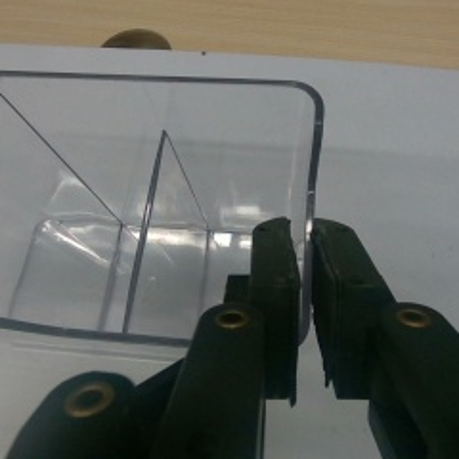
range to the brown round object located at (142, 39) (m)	0.27
